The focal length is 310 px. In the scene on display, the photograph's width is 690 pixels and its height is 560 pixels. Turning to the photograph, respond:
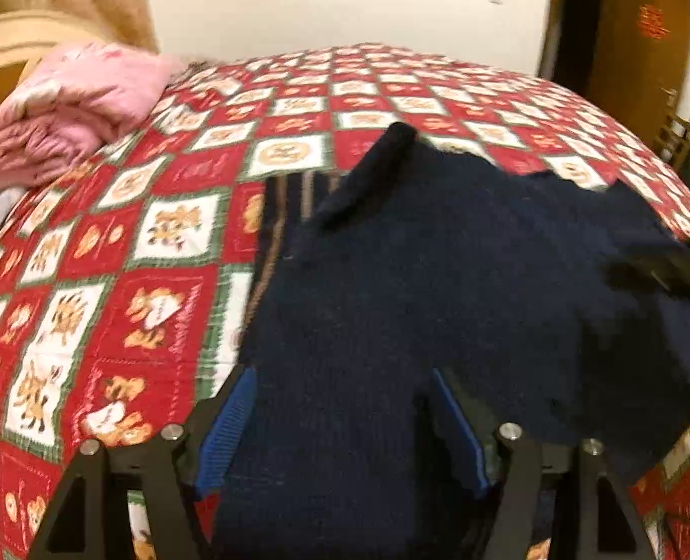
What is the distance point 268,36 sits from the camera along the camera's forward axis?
50.11 inches

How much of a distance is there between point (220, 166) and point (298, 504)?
313 mm

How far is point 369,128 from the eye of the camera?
346 mm

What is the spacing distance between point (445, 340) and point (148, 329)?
18.3cm

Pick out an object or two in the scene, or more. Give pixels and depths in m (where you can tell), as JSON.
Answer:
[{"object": "red patchwork bedspread", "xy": [111, 269], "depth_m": 0.210}, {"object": "folded pink quilt", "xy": [62, 114]}, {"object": "dark navy knit sweater", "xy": [474, 275], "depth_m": 0.169}, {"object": "wooden door", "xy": [634, 44]}]

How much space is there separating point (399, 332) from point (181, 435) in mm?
104

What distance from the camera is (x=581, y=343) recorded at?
141 mm

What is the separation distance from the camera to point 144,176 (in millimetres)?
294

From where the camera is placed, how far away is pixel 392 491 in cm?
9.6

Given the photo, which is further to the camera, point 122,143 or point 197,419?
point 122,143

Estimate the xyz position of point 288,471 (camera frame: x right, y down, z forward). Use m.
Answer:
(-0.021, 0.073, 0.100)

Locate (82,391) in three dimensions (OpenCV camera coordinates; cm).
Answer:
(-16.9, 7.0, 13.5)

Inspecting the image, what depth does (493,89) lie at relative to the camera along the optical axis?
0.603 metres

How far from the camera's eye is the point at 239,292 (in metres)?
0.197

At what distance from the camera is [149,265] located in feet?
0.696

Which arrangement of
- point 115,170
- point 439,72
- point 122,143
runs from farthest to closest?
point 439,72
point 122,143
point 115,170

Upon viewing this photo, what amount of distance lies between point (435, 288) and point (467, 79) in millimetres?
789

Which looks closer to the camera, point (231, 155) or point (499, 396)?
point (499, 396)
